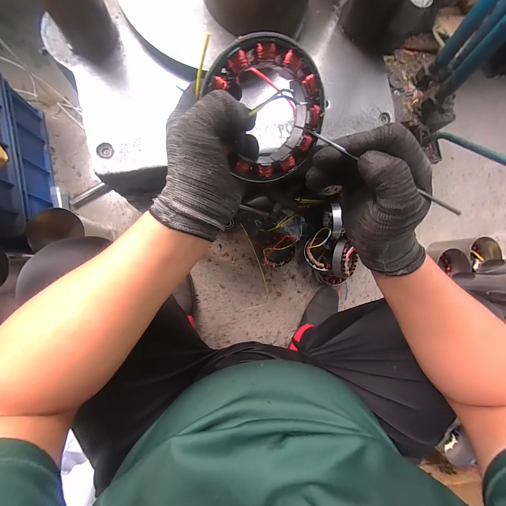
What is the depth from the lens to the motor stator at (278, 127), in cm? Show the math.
Opposite edges: (262, 32), (262, 183)
Actual size across the view: about 14.5 cm
Size in the image = 183 - 32 = 151 px
Focal length: about 240 px
Distance = focal length * actual size / size in the image = 240 * 14.5 / 151 = 23.0 cm
